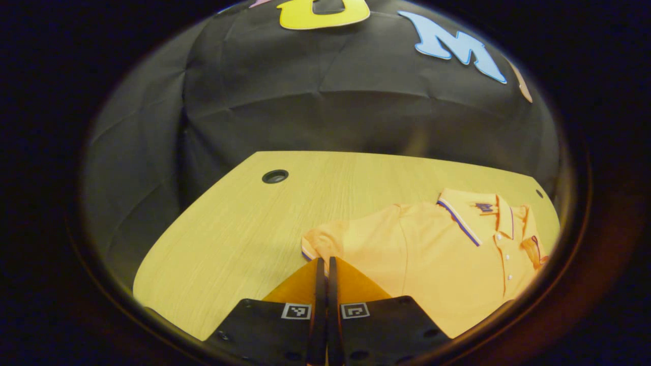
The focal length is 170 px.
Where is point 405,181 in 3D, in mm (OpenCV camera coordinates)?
(152, -13, 284)

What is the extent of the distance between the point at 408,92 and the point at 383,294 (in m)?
0.487

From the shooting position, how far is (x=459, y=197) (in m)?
0.211

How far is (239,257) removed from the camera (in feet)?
0.500

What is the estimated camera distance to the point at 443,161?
34.6 cm

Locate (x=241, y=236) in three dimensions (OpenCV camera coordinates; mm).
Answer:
(-107, 72, 180)

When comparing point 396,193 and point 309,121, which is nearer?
point 396,193

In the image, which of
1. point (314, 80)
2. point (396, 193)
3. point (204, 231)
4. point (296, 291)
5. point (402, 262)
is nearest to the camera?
point (296, 291)

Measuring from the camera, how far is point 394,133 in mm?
409

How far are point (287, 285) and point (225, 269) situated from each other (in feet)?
0.341

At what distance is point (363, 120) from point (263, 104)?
0.319 m

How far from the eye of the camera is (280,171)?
337 millimetres

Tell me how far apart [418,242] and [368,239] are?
0.205 ft

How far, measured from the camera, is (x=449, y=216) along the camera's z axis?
189 millimetres

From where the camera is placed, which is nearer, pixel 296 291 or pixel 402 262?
pixel 296 291

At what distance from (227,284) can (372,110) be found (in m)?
0.505

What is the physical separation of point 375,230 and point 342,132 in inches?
14.04

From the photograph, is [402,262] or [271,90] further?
[271,90]

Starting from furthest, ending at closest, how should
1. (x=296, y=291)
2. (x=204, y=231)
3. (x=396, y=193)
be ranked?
1. (x=396, y=193)
2. (x=204, y=231)
3. (x=296, y=291)

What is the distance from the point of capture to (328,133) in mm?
458

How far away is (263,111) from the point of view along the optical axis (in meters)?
0.450

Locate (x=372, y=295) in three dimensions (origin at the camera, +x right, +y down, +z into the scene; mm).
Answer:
(28, 76, 76)

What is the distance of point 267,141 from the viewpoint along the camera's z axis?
50.8 cm
